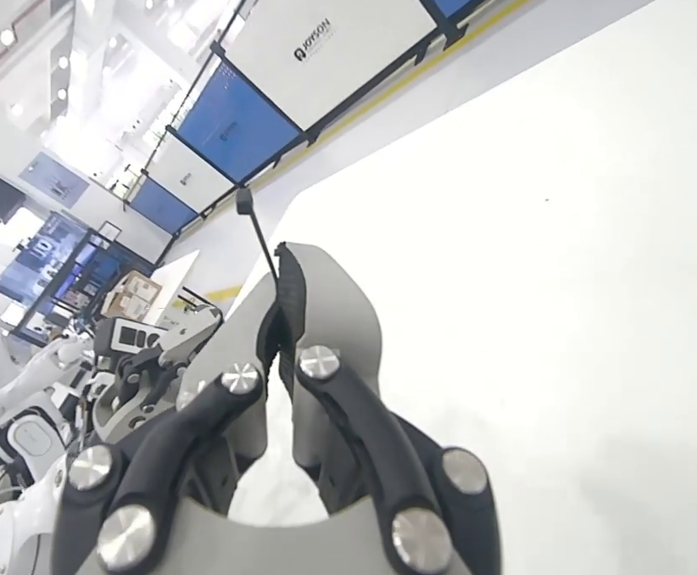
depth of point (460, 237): 39.7 cm
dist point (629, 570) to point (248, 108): 345.0 cm
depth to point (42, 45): 458.9 cm
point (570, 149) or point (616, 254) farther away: Point (570, 149)
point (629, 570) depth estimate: 19.6 cm
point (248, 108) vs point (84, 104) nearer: Point (248, 108)
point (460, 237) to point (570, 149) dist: 11.3 cm
